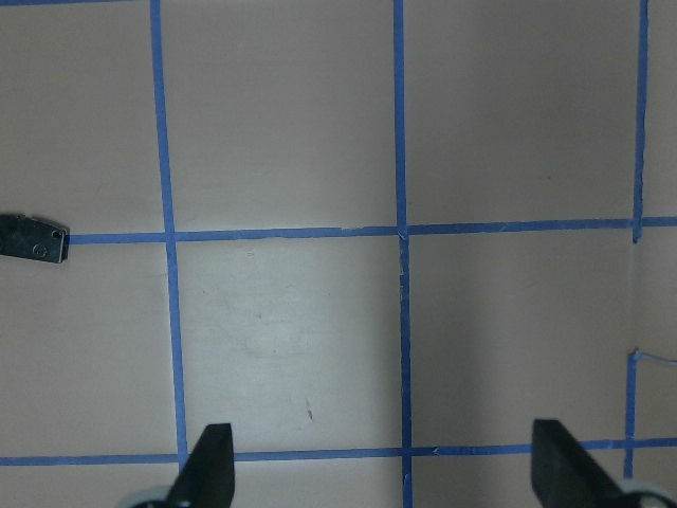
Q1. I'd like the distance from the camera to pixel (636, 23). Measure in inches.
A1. 19.2

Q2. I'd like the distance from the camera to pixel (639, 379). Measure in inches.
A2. 20.7

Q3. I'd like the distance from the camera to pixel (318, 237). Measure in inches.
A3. 20.0

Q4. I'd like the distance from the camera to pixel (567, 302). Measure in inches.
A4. 20.3

